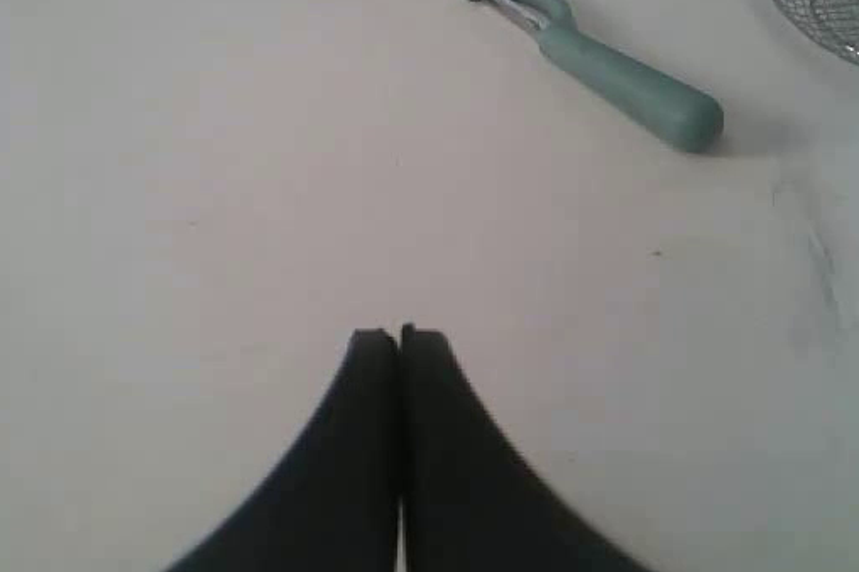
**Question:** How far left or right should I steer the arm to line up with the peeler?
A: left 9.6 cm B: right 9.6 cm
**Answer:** B: right 9.6 cm

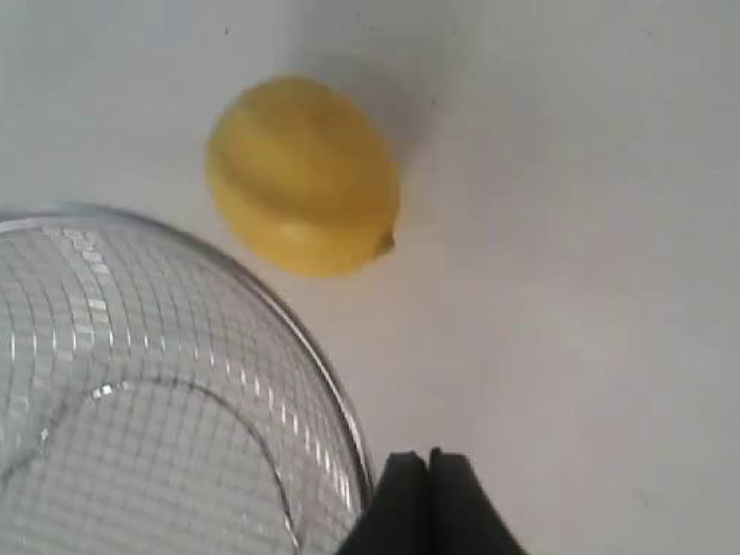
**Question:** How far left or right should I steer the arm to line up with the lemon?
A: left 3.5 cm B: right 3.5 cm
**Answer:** A: left 3.5 cm

